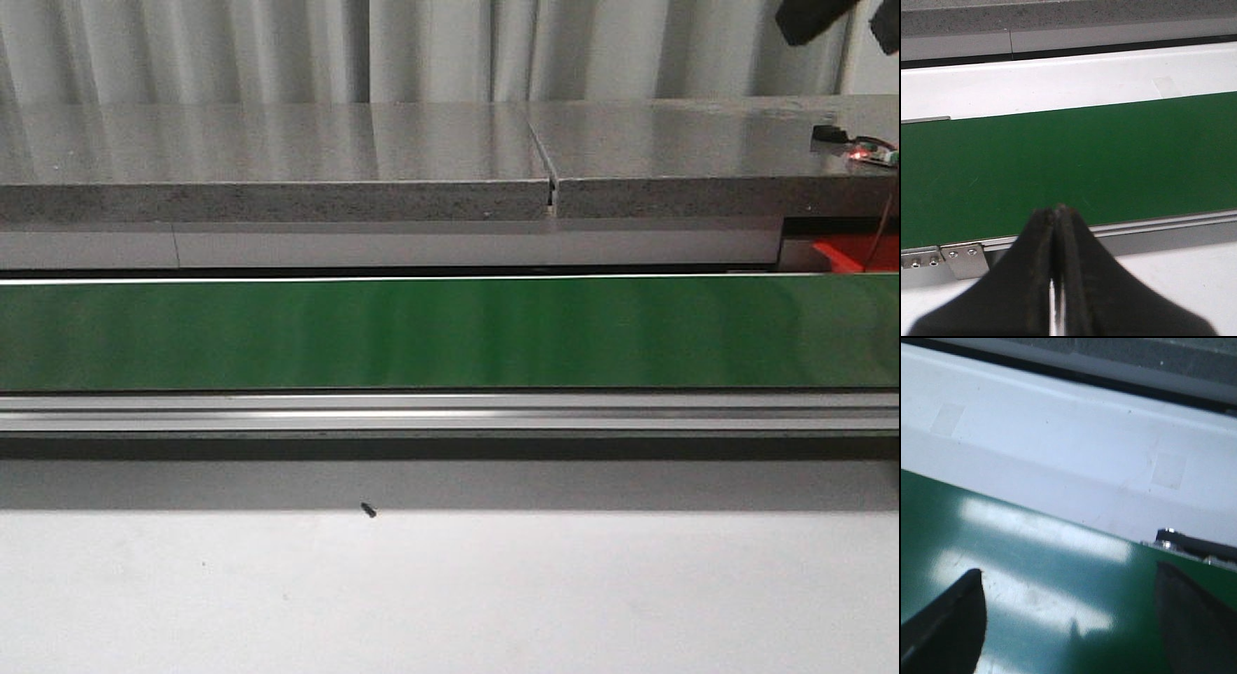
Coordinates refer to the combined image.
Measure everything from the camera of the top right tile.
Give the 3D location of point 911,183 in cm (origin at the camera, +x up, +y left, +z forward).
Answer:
(-1.4, 15.0, 32.3)

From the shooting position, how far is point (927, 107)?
47.9 centimetres

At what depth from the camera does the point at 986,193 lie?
0.319 m

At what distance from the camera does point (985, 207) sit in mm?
310

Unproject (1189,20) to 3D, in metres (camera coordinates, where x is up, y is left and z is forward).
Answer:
(0.235, -0.192, 0.550)

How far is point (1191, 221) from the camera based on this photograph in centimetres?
31.9

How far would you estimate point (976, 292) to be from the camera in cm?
6.7

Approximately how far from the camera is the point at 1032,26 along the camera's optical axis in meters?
0.507

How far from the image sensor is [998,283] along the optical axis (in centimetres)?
7.0

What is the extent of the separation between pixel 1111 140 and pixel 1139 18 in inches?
10.46

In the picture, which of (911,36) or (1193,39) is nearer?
(911,36)

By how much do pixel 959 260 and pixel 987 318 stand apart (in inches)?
10.42

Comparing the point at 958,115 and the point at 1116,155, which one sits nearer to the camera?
the point at 1116,155

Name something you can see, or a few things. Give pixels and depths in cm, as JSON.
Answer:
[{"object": "green conveyor belt", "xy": [1073, 161], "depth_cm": 34.4}]

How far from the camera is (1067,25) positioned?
20.26 inches

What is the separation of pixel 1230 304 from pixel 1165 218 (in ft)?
0.353

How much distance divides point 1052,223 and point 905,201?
0.831 feet

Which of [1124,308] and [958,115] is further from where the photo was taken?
[958,115]
